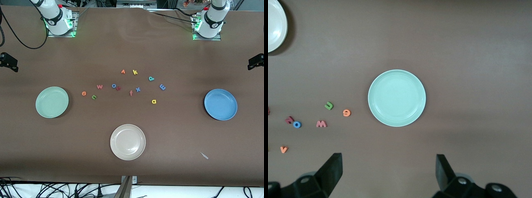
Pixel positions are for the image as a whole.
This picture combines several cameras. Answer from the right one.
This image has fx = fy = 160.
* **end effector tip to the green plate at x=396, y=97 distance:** 41 cm
